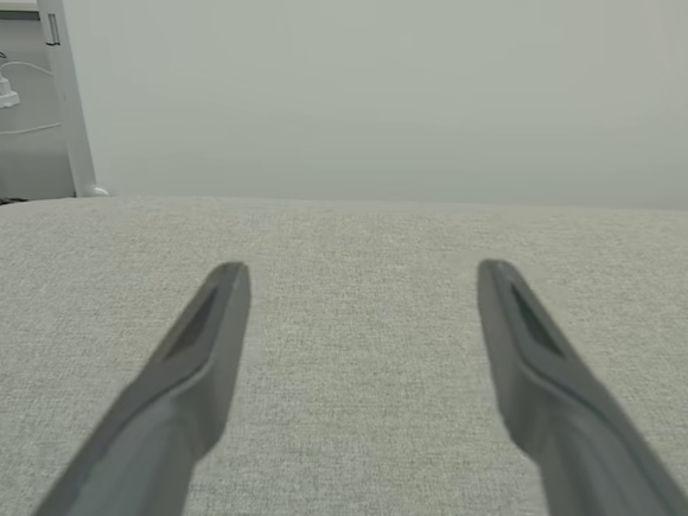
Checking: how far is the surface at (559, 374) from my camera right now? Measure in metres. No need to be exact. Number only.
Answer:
0.08
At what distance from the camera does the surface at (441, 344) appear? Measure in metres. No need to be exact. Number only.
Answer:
0.32
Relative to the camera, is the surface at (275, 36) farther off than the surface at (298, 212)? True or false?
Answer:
true
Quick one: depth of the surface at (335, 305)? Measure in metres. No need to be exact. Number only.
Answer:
0.34
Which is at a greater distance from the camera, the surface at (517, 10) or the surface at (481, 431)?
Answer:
surface at (517, 10)
